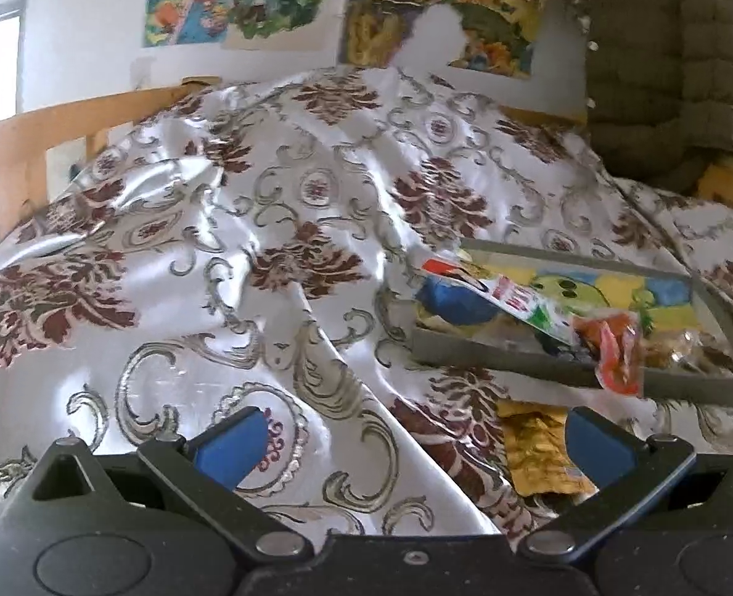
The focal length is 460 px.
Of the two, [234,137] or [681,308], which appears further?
[234,137]

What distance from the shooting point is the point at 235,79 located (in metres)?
1.077

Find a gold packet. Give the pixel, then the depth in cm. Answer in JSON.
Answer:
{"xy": [537, 448], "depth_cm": 30.5}

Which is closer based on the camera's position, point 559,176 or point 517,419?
point 517,419

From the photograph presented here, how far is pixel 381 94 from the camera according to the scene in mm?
799

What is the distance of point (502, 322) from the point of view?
38.8cm

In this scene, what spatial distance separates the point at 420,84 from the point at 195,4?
0.682m

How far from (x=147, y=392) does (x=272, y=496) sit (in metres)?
0.097

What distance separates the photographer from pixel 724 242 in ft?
1.823

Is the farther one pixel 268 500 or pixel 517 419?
pixel 517 419

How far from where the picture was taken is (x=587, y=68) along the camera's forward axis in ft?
2.845

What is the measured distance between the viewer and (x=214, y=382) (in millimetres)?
277

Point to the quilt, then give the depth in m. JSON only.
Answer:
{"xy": [287, 219], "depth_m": 0.602}

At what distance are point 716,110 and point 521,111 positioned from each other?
0.562 metres

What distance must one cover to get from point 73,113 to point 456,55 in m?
0.936

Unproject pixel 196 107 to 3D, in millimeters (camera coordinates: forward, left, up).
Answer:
(792, 333, 361)

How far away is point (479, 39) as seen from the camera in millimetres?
1055

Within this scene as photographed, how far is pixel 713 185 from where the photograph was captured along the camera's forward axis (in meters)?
0.668

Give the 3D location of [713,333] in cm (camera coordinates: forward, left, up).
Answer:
(42.3, -39.9, -4.2)
